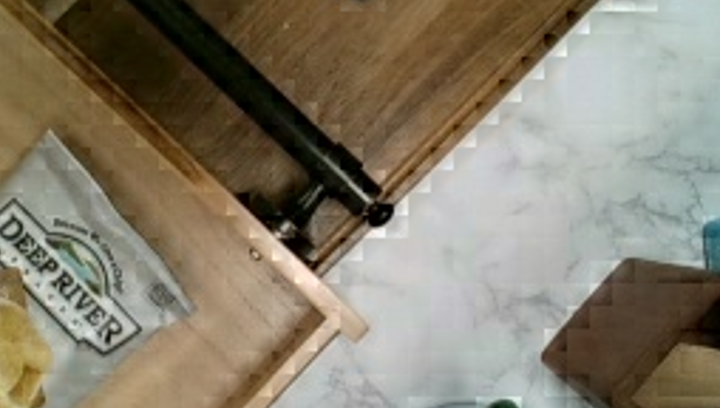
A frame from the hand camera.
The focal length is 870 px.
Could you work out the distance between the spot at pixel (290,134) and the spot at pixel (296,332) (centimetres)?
12.6
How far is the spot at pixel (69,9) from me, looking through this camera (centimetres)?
52.1
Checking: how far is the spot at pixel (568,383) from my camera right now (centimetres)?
54.9
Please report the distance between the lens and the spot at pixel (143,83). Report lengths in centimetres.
52.5
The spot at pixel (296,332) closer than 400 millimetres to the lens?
No.
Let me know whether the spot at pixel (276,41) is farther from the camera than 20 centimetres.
Yes.
